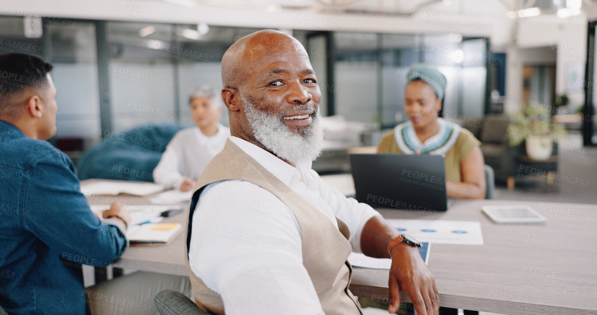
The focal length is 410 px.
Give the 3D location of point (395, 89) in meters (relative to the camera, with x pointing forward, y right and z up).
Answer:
(9.75, 2.31, 1.62)

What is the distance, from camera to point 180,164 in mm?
3119

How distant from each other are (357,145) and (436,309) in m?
6.59

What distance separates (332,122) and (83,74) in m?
4.38

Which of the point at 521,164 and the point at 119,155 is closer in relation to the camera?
the point at 119,155

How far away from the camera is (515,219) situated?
1.69 metres

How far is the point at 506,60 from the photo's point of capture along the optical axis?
1448cm

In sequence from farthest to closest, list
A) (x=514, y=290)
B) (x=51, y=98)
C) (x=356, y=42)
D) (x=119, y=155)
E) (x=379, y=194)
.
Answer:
(x=356, y=42) → (x=119, y=155) → (x=379, y=194) → (x=51, y=98) → (x=514, y=290)

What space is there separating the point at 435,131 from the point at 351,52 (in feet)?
22.8

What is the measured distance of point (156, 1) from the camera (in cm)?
706

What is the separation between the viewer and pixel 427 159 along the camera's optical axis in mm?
1725

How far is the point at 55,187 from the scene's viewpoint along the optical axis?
1.27 metres

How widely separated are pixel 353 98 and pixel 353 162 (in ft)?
24.7

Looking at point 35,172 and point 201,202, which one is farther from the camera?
point 35,172

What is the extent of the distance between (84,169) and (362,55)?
6.58 m

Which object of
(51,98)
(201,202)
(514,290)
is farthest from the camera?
(51,98)

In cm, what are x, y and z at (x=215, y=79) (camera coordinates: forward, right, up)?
(776, -157, 147)

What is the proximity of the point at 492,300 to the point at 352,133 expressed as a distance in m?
6.78

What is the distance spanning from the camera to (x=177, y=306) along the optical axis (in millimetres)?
819

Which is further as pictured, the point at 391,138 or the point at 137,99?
the point at 137,99

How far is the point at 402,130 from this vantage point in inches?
97.7

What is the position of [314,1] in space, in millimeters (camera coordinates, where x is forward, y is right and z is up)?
(8445, 334, 3201)

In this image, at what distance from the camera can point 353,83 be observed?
30.0ft
